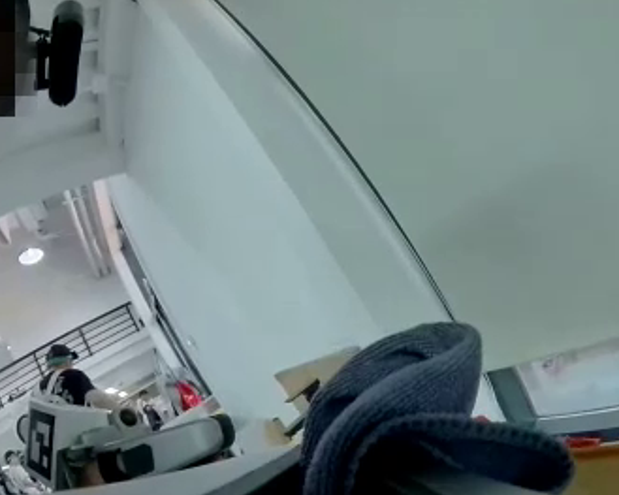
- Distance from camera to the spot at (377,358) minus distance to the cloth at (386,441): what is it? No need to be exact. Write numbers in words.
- three centimetres
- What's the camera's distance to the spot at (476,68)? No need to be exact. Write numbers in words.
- forty-eight centimetres
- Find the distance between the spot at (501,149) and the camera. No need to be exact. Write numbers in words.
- forty-nine centimetres
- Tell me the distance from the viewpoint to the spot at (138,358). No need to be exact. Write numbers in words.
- six hundred forty-six centimetres
